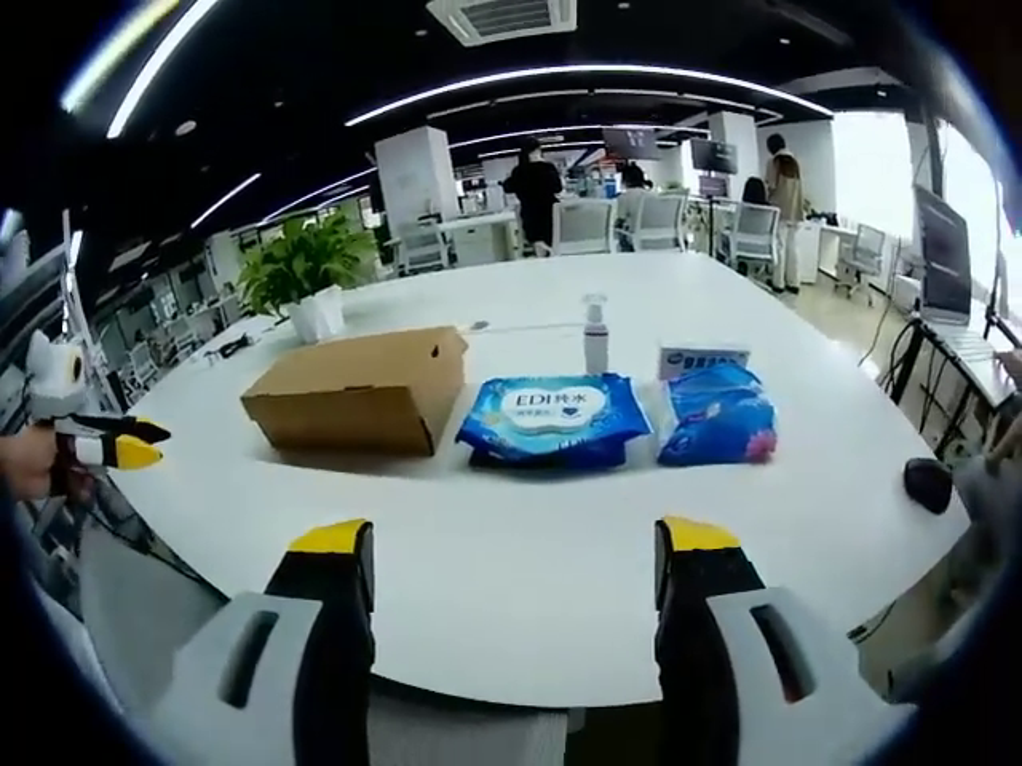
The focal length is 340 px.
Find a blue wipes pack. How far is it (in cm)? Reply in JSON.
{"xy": [572, 422], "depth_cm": 32.2}
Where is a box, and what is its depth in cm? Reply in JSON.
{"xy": [377, 394], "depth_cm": 32.8}
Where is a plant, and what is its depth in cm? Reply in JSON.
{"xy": [316, 256], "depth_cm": 69.0}
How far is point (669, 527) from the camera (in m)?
0.091
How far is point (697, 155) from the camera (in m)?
2.491
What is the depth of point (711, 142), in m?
2.387
